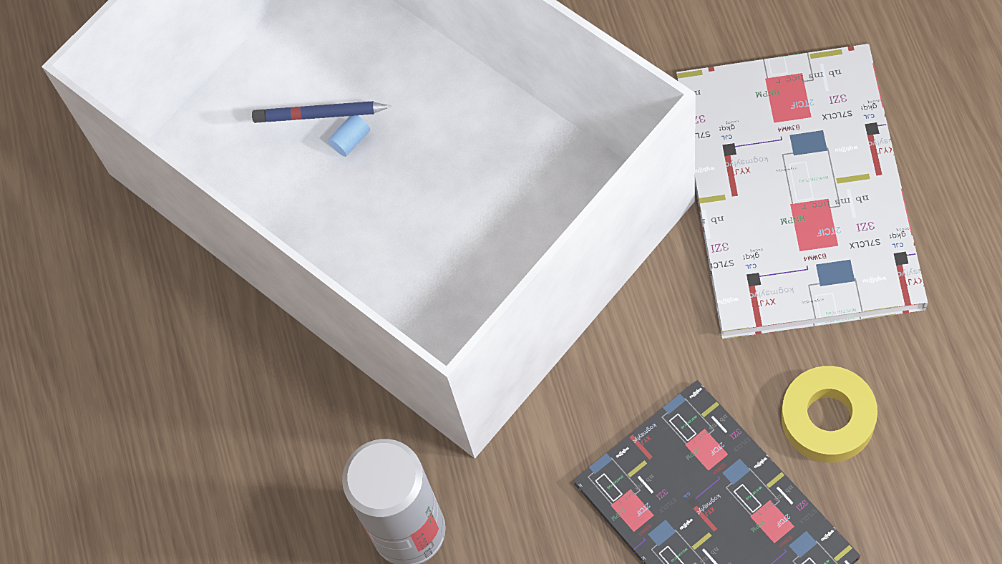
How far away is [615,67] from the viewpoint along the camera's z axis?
1.31m

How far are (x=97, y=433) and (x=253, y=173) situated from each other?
235 millimetres

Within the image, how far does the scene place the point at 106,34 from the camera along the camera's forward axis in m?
1.35

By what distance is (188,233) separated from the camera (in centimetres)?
144.3

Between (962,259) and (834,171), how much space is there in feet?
0.38

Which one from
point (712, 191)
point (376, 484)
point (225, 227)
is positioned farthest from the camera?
point (712, 191)

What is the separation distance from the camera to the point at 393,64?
1490mm

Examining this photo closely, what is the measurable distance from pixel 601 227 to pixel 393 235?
0.711ft

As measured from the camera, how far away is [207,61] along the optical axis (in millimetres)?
1486

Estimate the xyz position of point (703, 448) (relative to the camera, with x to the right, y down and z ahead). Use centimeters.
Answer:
(14.5, 11.9, 133.3)

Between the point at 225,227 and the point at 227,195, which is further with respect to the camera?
the point at 227,195

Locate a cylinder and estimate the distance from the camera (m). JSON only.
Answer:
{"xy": [348, 134], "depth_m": 1.448}

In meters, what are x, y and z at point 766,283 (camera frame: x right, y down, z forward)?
(0.195, 0.001, 1.373)

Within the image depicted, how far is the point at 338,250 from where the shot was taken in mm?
1430

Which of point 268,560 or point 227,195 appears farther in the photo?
point 227,195

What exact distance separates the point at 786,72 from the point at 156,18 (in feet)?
1.58

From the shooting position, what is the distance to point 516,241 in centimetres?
141.9

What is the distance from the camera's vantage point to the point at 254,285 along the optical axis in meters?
1.42
